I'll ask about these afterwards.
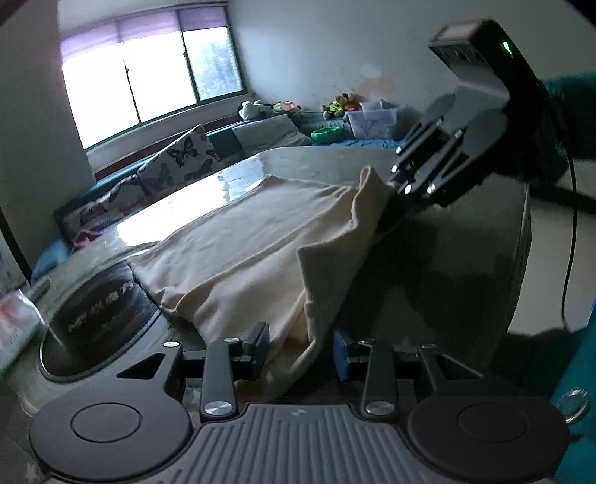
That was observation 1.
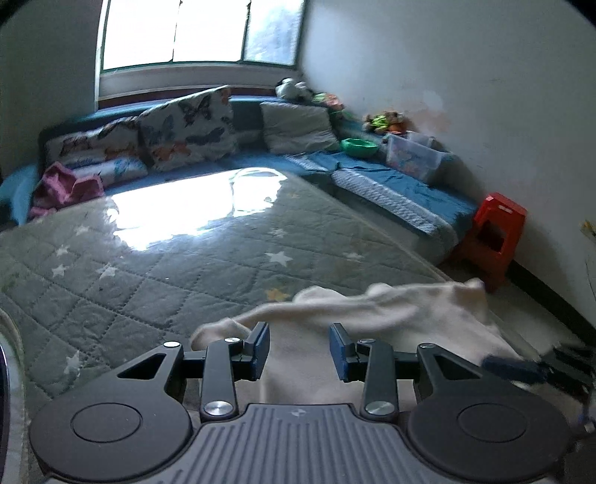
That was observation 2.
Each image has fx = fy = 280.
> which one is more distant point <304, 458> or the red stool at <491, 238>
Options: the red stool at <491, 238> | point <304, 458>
the red stool at <491, 238>
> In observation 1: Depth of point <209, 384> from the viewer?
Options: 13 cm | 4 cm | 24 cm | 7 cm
7 cm
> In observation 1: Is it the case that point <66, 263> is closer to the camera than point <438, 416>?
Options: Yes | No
No
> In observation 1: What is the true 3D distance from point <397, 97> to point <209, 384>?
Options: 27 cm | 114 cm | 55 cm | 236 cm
236 cm
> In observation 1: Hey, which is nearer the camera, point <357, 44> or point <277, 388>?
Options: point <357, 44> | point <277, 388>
point <277, 388>
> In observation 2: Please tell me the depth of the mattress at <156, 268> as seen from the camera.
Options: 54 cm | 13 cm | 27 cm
27 cm
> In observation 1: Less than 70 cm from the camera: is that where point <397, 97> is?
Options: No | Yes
No
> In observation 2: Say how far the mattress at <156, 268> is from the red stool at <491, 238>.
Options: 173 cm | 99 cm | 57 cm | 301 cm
173 cm
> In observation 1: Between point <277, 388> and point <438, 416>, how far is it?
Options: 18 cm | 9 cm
9 cm
